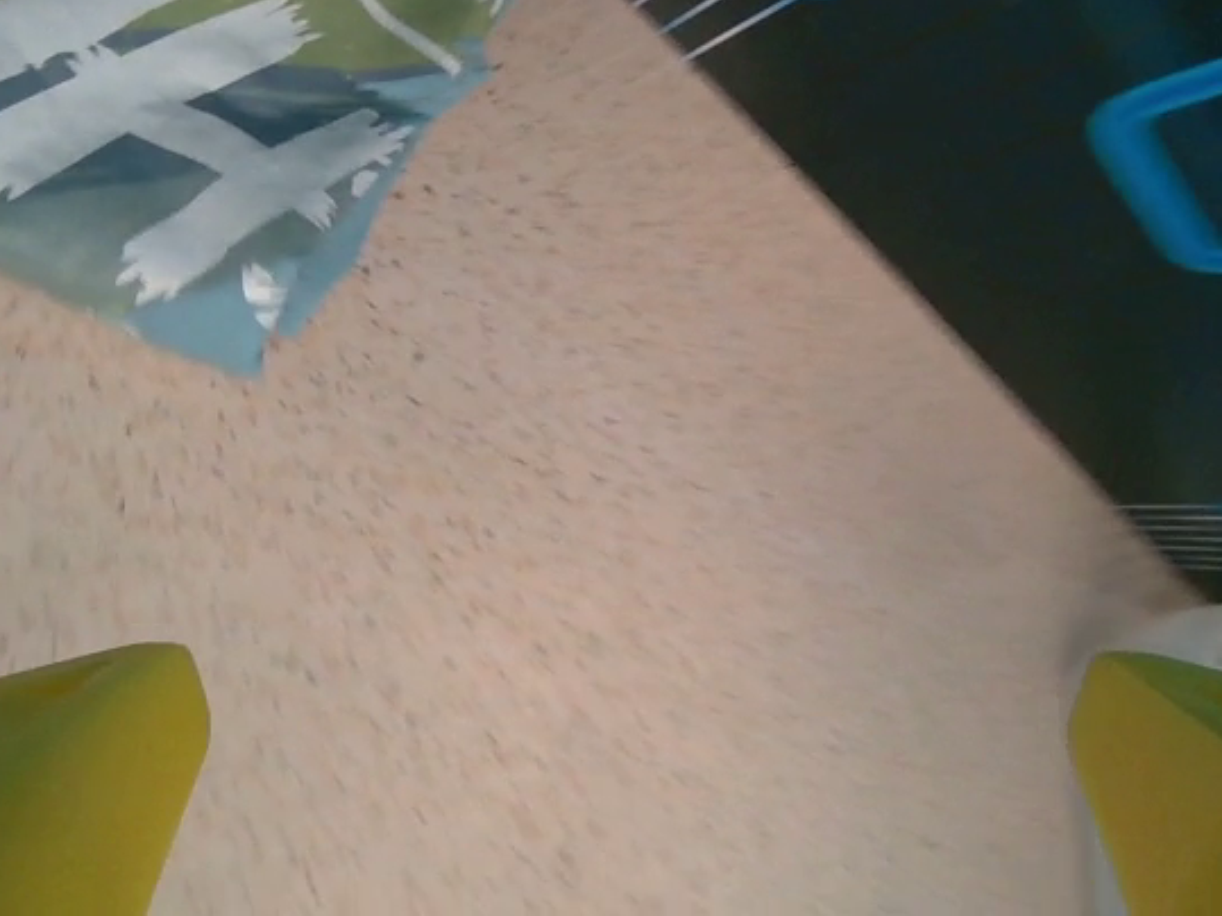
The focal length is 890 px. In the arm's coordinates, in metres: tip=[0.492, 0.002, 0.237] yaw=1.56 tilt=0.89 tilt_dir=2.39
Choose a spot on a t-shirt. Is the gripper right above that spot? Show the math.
T-shirt: pixel (148, 78)
Where the gripper would land: (161, 562)
Error right in the picture ≈ -0.021 m
Error up in the picture ≈ 0.141 m
Picture right, in the arm's axes = (cos(yaw), sin(yaw)) = (cos(1.56), sin(1.56)) = (0.011, 1.000)
Picture up, in the arm's axes = (-sin(yaw), cos(yaw)) = (-1.000, 0.011)
Move = error right × picture right + error up × picture up = -0.021 × (0.011, 1.000) + 0.141 × (-1.000, 0.011) = (-0.141, -0.019) m
Goal = tip + move = (0.492, 0.002) + (-0.141, -0.019) = (0.351, -0.017) m
Distance to move = √((-0.141)² + (-0.019)²) = 0.142 m
Lined up (within 0.02 m)? 0.142 ≥ 0.02, so no
